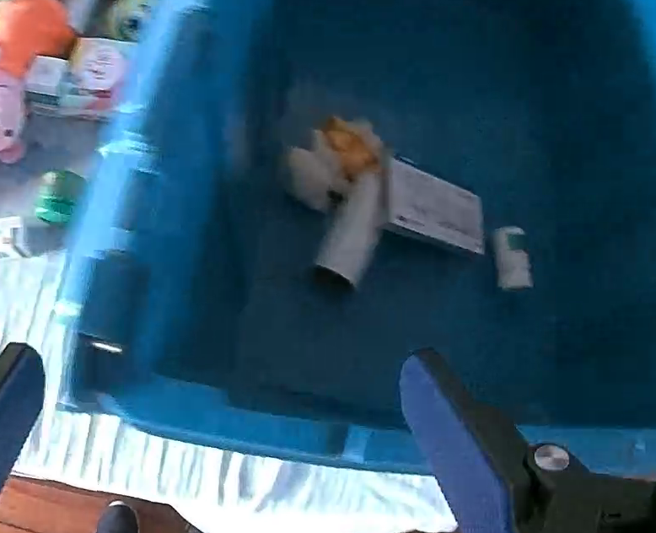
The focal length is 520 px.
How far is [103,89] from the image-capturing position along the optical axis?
1.484 ft

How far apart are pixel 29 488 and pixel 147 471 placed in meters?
0.913

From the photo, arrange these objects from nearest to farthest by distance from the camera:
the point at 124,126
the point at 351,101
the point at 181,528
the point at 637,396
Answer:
1. the point at 124,126
2. the point at 637,396
3. the point at 351,101
4. the point at 181,528

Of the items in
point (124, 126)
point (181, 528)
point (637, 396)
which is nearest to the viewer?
point (124, 126)

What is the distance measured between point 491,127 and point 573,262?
0.173 meters

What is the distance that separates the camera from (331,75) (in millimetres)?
526

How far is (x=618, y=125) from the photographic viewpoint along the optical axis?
442mm

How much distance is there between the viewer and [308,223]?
0.476 m

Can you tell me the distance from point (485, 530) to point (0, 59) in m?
0.521

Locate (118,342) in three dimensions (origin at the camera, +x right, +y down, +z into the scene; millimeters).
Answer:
(-61, 24, 143)

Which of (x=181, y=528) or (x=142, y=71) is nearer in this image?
(x=142, y=71)

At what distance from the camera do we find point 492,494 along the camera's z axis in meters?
0.080

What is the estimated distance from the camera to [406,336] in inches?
18.44

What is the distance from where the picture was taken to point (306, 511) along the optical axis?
1.379 ft

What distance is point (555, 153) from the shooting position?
54.6 cm

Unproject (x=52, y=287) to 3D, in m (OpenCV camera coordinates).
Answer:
(-0.250, 0.023, 0.429)

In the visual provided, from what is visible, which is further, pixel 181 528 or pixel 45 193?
pixel 181 528

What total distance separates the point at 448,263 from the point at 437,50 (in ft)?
0.835

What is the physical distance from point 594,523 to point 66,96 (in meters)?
0.524

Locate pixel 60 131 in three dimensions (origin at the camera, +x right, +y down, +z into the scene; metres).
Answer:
(-0.276, -0.139, 0.475)

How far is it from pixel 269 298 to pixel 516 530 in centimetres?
39.1

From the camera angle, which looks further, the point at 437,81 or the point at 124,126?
the point at 437,81

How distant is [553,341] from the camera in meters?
0.492
